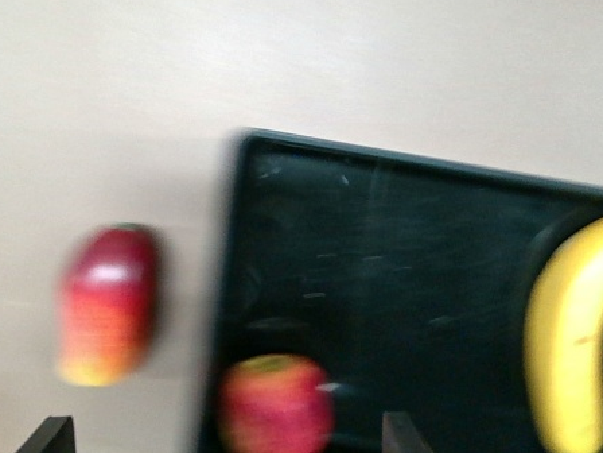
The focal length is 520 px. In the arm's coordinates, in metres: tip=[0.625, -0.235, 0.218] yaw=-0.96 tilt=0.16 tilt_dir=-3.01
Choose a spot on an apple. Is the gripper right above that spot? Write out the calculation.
Apple: pixel (277, 409)
Going straight down, the gripper lands at: (272, 246)
Gap right in the picture ≈ 0.004 m
Gap up in the picture ≈ -0.102 m
Picture right, in the arm's axes = (cos(yaw), sin(yaw)) = (cos(-0.96), sin(-0.96)) = (0.574, -0.819)
Picture up, in the arm's axes = (-sin(yaw), cos(yaw)) = (0.819, 0.574)
Move = gap right × picture right + gap up × picture up = 0.004 × (0.574, -0.819) + (-0.102) × (0.819, 0.574) = (-0.081, -0.062) m
Goal = tip + move = (0.625, -0.235) + (-0.081, -0.062) = (0.544, -0.297) m
Distance to move = √((-0.081)² + (-0.062)²) = 0.102 m
Lined up (within 0.02 m)? 0.102 ≥ 0.02, so no
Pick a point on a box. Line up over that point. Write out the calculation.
Box: pixel (396, 244)
Going straight down, the gripper lands at: (272, 246)
Gap right in the picture ≈ 0.089 m
Gap up in the picture ≈ 0.001 m
Picture right, in the arm's axes = (cos(yaw), sin(yaw)) = (cos(-0.96), sin(-0.96)) = (0.574, -0.819)
Picture up, in the arm's axes = (-sin(yaw), cos(yaw)) = (0.819, 0.574)
Move = gap right × picture right + gap up × picture up = 0.089 × (0.574, -0.819) + 0.001 × (0.819, 0.574) = (0.052, -0.072) m
Goal = tip + move = (0.625, -0.235) + (0.052, -0.072) = (0.677, -0.307) m
Distance to move = √(0.052² + (-0.072)²) = 0.089 m
Lined up already (within 0.02 m)? 0.089 ≥ 0.02, so no
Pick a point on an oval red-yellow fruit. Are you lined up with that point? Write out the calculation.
Oval red-yellow fruit: pixel (107, 304)
Going straight down, the gripper lands at: (272, 246)
Gap right in the picture ≈ -0.104 m
Gap up in the picture ≈ -0.023 m
Picture right, in the arm's axes = (cos(yaw), sin(yaw)) = (cos(-0.96), sin(-0.96)) = (0.574, -0.819)
Picture up, in the arm's axes = (-sin(yaw), cos(yaw)) = (0.819, 0.574)
Move = gap right × picture right + gap up × picture up = -0.104 × (0.574, -0.819) + (-0.023) × (0.819, 0.574) = (-0.079, 0.072) m
Goal = tip + move = (0.625, -0.235) + (-0.079, 0.072) = (0.546, -0.163) m
Distance to move = √((-0.079)² + 0.072²) = 0.107 m
Lined up (within 0.02 m)? 0.107 ≥ 0.02, so no
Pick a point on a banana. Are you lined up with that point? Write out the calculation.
Banana: pixel (574, 339)
Going straight down, the gripper lands at: (272, 246)
Gap right in the picture ≈ 0.200 m
Gap up in the picture ≈ -0.054 m
Picture right, in the arm's axes = (cos(yaw), sin(yaw)) = (cos(-0.96), sin(-0.96)) = (0.574, -0.819)
Picture up, in the arm's axes = (-sin(yaw), cos(yaw)) = (0.819, 0.574)
Move = gap right × picture right + gap up × picture up = 0.200 × (0.574, -0.819) + (-0.054) × (0.819, 0.574) = (0.071, -0.195) m
Goal = tip + move = (0.625, -0.235) + (0.071, -0.195) = (0.696, -0.430) m
Distance to move = √(0.071² + (-0.195)²) = 0.208 m
Lined up (within 0.02 m)? 0.208 ≥ 0.02, so no
